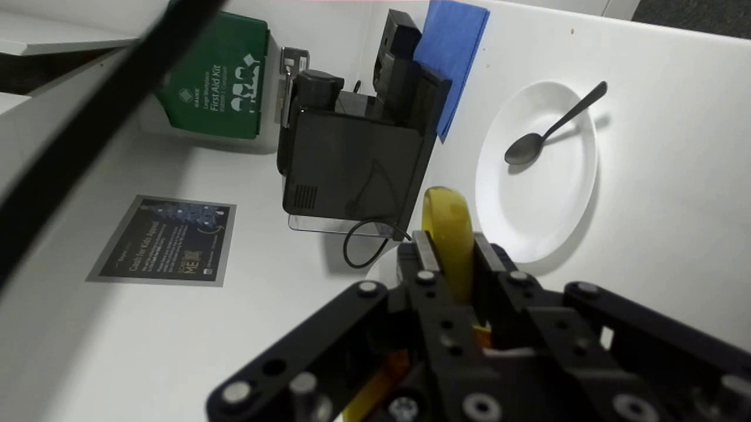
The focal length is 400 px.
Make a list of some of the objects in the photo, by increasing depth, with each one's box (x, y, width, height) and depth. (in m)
- dark metal spoon: [505, 81, 102, 84], 0.425 m
- white plate: [475, 81, 122, 182], 0.427 m
- blue cloth: [414, 0, 75, 142], 0.652 m
- black coffee machine: [278, 10, 173, 220], 0.664 m
- dark poster: [90, 196, 145, 90], 0.840 m
- green first aid kit: [155, 12, 114, 127], 1.151 m

